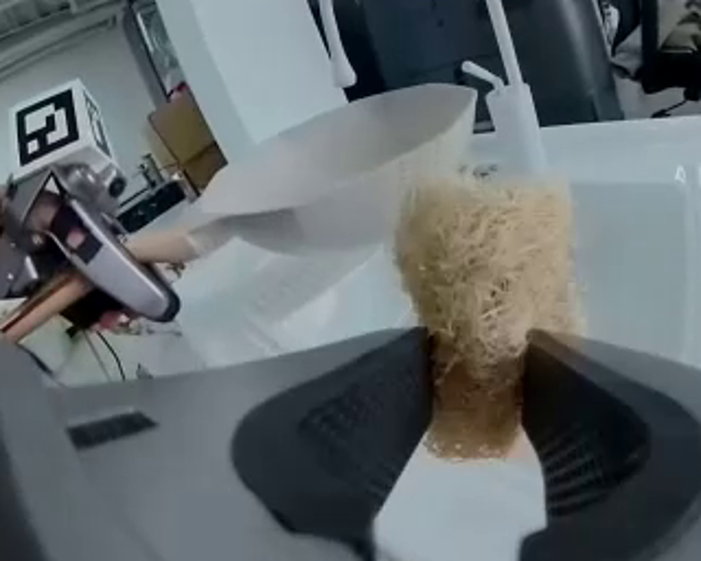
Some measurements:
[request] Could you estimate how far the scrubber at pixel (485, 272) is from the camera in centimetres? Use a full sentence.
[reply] The range from the camera to the scrubber at pixel (485, 272) is 9.0 cm.
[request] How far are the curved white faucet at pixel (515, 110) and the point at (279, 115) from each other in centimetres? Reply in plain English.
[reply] Straight-line distance, the curved white faucet at pixel (515, 110) to the point at (279, 115): 47.5 cm.
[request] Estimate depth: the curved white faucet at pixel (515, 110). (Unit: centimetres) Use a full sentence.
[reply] The distance between the camera and the curved white faucet at pixel (515, 110) comes out to 30.9 cm.
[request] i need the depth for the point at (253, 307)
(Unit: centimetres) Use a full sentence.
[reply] The depth at the point at (253, 307) is 47.8 cm.
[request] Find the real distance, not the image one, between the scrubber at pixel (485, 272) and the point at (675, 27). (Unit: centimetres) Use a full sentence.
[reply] The segment joining the scrubber at pixel (485, 272) and the point at (675, 27) has a length of 108.5 cm.
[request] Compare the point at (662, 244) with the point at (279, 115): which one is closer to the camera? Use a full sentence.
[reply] Between the point at (279, 115) and the point at (662, 244), the nearer to the camera turns out to be the point at (662, 244).
